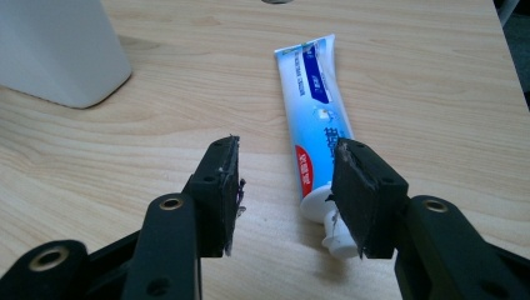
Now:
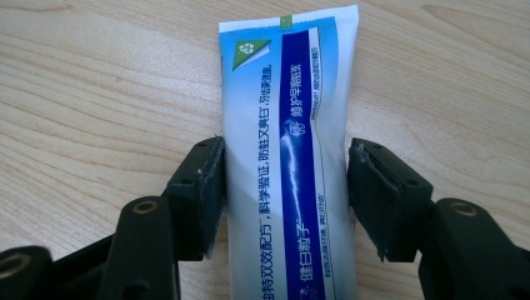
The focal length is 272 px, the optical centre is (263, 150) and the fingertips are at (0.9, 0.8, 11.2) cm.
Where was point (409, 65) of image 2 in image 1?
[365, 57]
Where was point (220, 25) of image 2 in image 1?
[275, 49]
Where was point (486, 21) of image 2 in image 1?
[403, 42]
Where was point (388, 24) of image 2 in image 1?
[353, 46]
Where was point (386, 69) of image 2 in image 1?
[354, 59]
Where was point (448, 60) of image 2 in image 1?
[384, 54]
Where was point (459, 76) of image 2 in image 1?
[391, 59]
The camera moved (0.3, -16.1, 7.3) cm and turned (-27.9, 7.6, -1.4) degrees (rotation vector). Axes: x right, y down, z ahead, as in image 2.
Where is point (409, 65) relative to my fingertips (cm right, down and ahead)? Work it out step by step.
In image 1: (365, 57)
Lens distortion: small
With the camera's turn undone = (365, 57) rotated by (27.9, -7.6, 1.4) degrees = (359, -125)
Disparity in y = -125 - 65 = -190 px
Pixels from centre = -125 - 150 = -275 px
Depth = (focal length * move down - pixels from centre * move ahead) / disparity = (272 * (-16.1) - (-275) * 7.3) / (-190) = (-4379.2 - (-2007.5)) / (-190) = -2371.7 / (-190) = 12.5 cm
Right of the camera = (x - centre x) * depth / focal length = (409 - 263) * 12.5 / 272 = 6.7 cm
Down from the camera = (y - centre y) * depth / focal length = (65 - 150) * 12.5 / 272 = -3.9 cm
From the fingertips = (right, down, depth) - fingertips = (6.7, -3.9, 12.5) - (0.9, 0.8, 11.2) = (5.8, -4.7, 1.3) cm
Would closing now pinch that exact spot? no
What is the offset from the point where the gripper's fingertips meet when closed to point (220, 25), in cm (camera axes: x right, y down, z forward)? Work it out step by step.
In image 1: (275, 49)
Lens distortion: small
With the camera's turn undone = (275, 49) rotated by (27.9, -7.6, 1.4) degrees = (241, -156)
Disparity in y = -156 - 25 = -181 px
Pixels from centre = -156 - 150 = -306 px
Depth = (focal length * move down - pixels from centre * move ahead) / disparity = (272 * (-16.1) - (-306) * 7.3) / (-181) = (-4379.2 - (-2233.8)) / (-181) = -2145.4 / (-181) = 11.9 cm
Right of the camera = (x - centre x) * depth / focal length = (220 - 263) * 11.9 / 272 = -1.9 cm
Down from the camera = (y - centre y) * depth / focal length = (25 - 150) * 11.9 / 272 = -5.5 cm
From the fingertips = (right, down, depth) - fingertips = (-1.9, -5.5, 11.9) - (0.9, 0.8, 11.2) = (-2.8, -6.3, 0.7) cm
Would closing now pinch that exact spot? no
